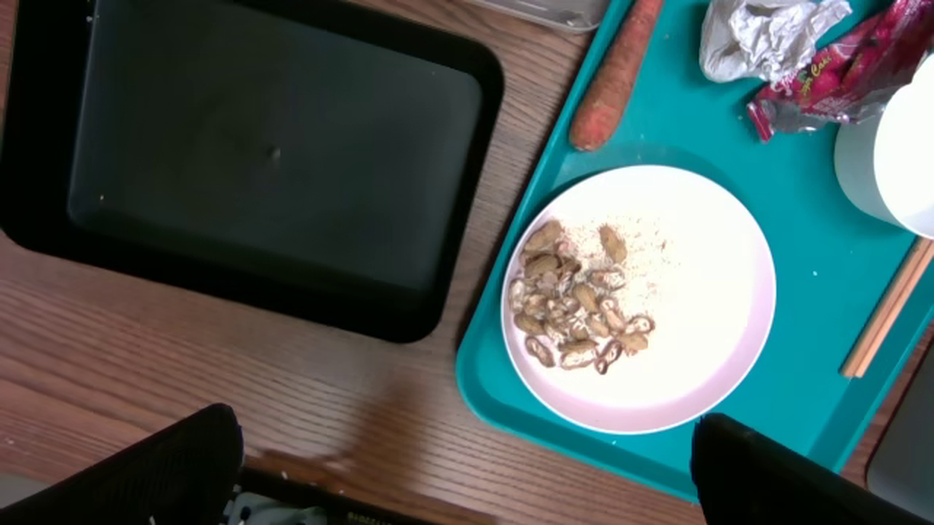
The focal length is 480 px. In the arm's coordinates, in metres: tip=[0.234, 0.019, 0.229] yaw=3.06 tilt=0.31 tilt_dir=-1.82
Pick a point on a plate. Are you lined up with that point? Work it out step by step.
Plate: pixel (698, 267)
Where the gripper would land: (449, 263)
Offset right in the picture ≈ 0.173 m
Offset up in the picture ≈ -0.003 m
Picture right, in the arm's axes = (cos(yaw), sin(yaw)) = (cos(3.06), sin(3.06)) = (-0.997, 0.082)
Picture up, in the arm's axes = (-sin(yaw), cos(yaw)) = (-0.082, -0.997)
Move = offset right × picture right + offset up × picture up = 0.173 × (-0.997, 0.082) + (-0.003) × (-0.082, -0.997) = (-0.172, 0.017) m
Target = tip + move = (0.234, 0.019) + (-0.172, 0.017) = (0.062, 0.036) m
Length of the move = √((-0.172)² + 0.017²) = 0.173 m
Lined up (within 0.02 m)? 0.173 ≥ 0.02, so no
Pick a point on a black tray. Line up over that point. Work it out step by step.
Black tray: pixel (248, 136)
Where the gripper would land: (449, 263)
Offset right in the picture ≈ -0.130 m
Offset up in the picture ≈ 0.082 m
Picture right, in the arm's axes = (cos(yaw), sin(yaw)) = (cos(3.06), sin(3.06)) = (-0.997, 0.082)
Picture up, in the arm's axes = (-sin(yaw), cos(yaw)) = (-0.082, -0.997)
Move = offset right × picture right + offset up × picture up = -0.130 × (-0.997, 0.082) + 0.082 × (-0.082, -0.997) = (0.123, -0.092) m
Target = tip + move = (0.234, 0.019) + (0.123, -0.092) = (0.357, -0.073) m
Length of the move = √(0.123² + (-0.092)²) = 0.154 m
Lined up already (within 0.02 m)? 0.154 ≥ 0.02, so no
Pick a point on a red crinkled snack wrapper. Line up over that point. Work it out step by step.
Red crinkled snack wrapper: pixel (841, 89)
Where the gripper would land: (449, 263)
Offset right in the picture ≈ 0.242 m
Offset up in the picture ≈ 0.112 m
Picture right, in the arm's axes = (cos(yaw), sin(yaw)) = (cos(3.06), sin(3.06)) = (-0.997, 0.082)
Picture up, in the arm's axes = (-sin(yaw), cos(yaw)) = (-0.082, -0.997)
Move = offset right × picture right + offset up × picture up = 0.242 × (-0.997, 0.082) + 0.112 × (-0.082, -0.997) = (-0.250, -0.092) m
Target = tip + move = (0.234, 0.019) + (-0.250, -0.092) = (-0.016, -0.073) m
Length of the move = √((-0.250)² + (-0.092)²) = 0.266 m
Lined up already (within 0.02 m)? 0.266 ≥ 0.02, so no
